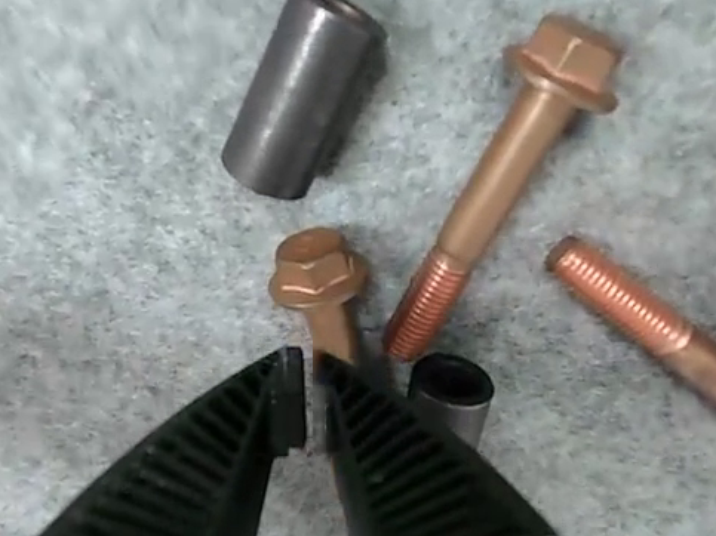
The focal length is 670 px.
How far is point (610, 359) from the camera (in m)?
0.148
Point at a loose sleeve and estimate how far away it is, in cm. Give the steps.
Pixel: (304, 91)
Edges: (265, 195), (348, 2)
Apparent size = sqrt((348 - 265)^2 + (195 - 2)^2) = 210 px
Real size ≈ 3.6 cm
Depth = focal length * real size / apparent size = 670 * 3.6 / 210 = 11.5 cm
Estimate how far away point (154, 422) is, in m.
0.169
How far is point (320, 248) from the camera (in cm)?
13.4
